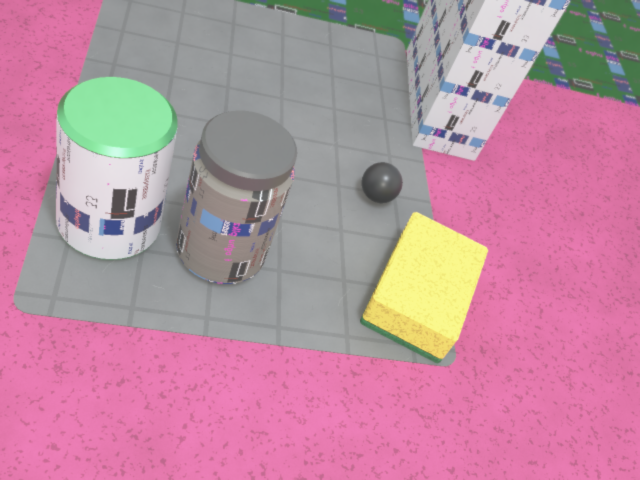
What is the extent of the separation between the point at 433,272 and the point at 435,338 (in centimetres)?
5.4

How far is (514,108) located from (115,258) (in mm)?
472

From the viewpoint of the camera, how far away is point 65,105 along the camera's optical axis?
45.3 centimetres

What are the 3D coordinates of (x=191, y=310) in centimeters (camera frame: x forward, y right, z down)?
(51.4, -9.0, 4.9)

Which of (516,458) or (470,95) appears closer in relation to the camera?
(516,458)

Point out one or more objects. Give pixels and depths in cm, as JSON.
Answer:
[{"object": "can", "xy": [112, 166], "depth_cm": 44.8}, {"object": "ball", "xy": [382, 182], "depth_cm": 61.0}]

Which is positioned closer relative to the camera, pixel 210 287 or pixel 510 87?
pixel 210 287

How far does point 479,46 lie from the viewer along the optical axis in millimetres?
613

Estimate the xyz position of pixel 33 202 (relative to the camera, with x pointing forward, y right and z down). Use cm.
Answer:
(53.8, -21.0, -2.7)

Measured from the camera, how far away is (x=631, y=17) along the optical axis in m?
2.781

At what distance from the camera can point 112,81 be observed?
18.83 inches

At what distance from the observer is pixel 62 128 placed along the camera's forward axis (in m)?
0.445

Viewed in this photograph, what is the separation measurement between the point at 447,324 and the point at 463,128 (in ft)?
0.755

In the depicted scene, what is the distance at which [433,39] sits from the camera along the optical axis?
70.5 centimetres

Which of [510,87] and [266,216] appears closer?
[266,216]

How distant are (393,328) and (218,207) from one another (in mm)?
159

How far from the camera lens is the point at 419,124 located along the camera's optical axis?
69.0cm

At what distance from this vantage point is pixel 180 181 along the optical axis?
0.589 meters
